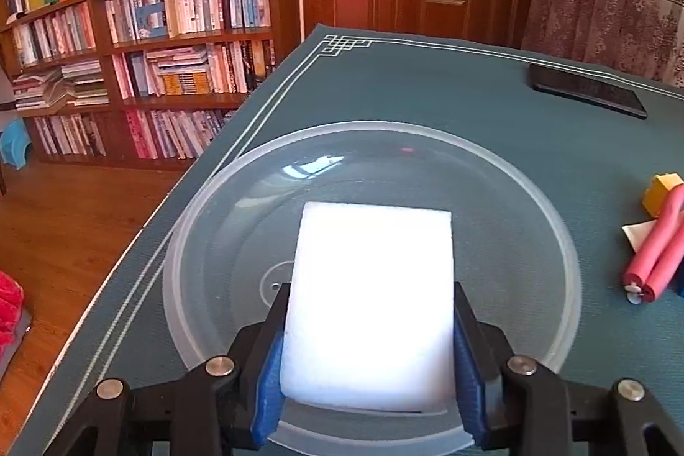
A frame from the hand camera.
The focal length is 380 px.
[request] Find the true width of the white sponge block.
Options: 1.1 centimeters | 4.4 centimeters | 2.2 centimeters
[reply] 4.4 centimeters
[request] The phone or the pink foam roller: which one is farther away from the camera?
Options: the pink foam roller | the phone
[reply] the phone
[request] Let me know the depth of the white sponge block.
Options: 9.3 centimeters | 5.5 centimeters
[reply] 9.3 centimeters
